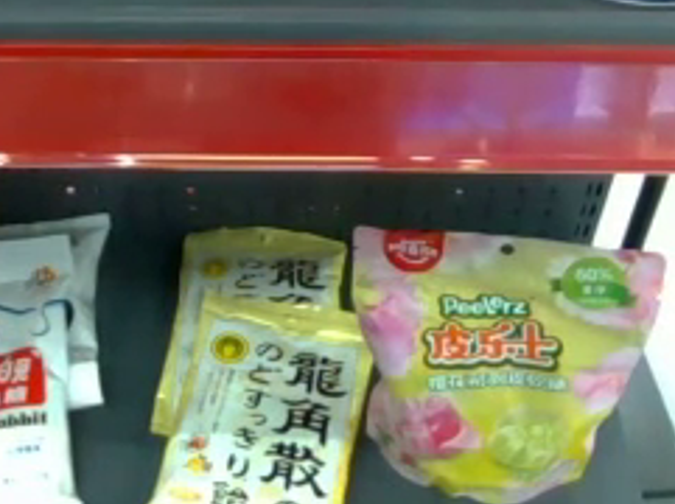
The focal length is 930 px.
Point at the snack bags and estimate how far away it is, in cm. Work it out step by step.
Location: (273, 404)
Endpoints: (184, 408), (351, 443)
Apparent span = sqrt((351 - 184)**2 + (443 - 408)**2) = 171 px
Physical span ~ 12.3 cm
Distance from the camera = focal length * physical span / apparent span = 930 * 12.3 / 171 = 66.9 cm
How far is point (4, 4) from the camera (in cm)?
29.7
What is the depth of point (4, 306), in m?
0.690
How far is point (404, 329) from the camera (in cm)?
58.4
